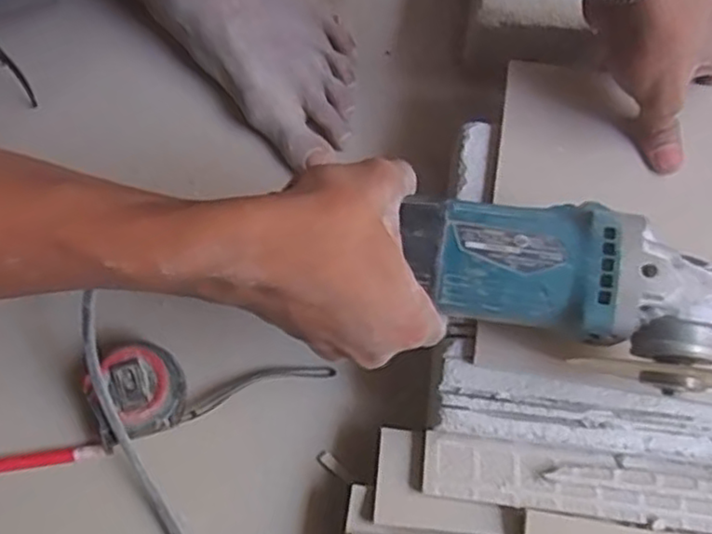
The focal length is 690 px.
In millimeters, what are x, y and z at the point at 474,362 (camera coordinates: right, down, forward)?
(70, 57, 411)

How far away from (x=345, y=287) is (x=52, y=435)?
27.3 cm

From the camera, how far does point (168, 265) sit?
28.8 centimetres

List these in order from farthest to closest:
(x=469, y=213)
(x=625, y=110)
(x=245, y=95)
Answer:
(x=245, y=95) > (x=625, y=110) > (x=469, y=213)

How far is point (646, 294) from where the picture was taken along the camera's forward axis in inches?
13.14

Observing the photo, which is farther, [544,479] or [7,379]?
[7,379]

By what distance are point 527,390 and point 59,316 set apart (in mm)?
327

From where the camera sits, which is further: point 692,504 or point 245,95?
point 245,95

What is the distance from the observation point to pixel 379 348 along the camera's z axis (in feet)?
1.104

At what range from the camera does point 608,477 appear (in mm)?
415

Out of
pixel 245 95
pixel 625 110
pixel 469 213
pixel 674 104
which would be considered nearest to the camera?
pixel 469 213

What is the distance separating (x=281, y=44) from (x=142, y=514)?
352mm

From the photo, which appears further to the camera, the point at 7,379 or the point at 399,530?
the point at 7,379

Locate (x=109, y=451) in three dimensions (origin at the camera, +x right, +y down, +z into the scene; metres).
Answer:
(-0.164, 0.123, 0.453)

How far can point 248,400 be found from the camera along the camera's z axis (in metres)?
0.468

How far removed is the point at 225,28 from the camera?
1.629 feet

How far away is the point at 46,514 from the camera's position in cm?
45.4

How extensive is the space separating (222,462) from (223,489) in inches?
0.68

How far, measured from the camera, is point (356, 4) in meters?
0.576

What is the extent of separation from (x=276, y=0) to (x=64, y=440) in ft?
1.183

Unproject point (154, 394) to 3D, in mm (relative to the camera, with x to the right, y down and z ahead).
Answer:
(-132, 84, 447)

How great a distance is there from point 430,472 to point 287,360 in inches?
5.06

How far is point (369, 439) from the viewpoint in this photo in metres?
0.472
